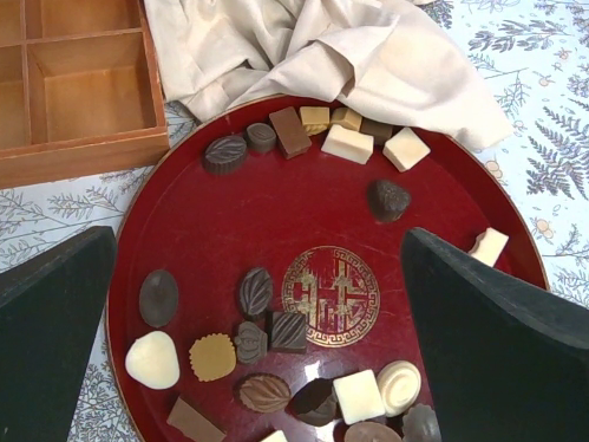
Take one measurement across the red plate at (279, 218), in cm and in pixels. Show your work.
Physical span ~ 29.3 cm
Edge pixels: (123, 397), (456, 144)
Span in the image = sqrt((456 - 123)**2 + (397 - 144)**2) = 418 px
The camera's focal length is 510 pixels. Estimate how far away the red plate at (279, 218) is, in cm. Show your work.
Distance from the camera = focal length * physical span / span in the image = 510 * 29.3 / 418 = 35.7 cm
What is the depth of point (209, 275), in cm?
34.9
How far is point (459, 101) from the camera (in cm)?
38.4
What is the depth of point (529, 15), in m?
0.485
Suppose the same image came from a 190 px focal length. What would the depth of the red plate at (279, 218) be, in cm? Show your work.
Distance from the camera = focal length * physical span / span in the image = 190 * 29.3 / 418 = 13.3 cm
